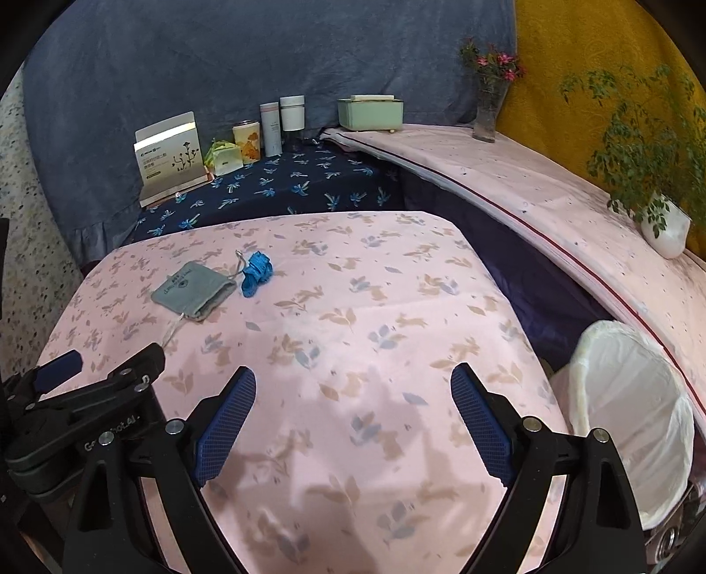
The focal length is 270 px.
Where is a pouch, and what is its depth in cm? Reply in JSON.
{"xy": [193, 289], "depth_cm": 27.7}
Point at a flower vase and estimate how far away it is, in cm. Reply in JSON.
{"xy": [488, 111], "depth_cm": 77.7}
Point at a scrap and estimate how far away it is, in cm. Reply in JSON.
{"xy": [255, 272], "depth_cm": 28.4}
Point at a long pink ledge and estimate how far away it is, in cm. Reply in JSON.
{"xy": [552, 199], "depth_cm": 43.1}
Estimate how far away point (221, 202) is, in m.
0.537
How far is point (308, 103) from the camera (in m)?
0.750
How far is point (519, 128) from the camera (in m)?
0.814
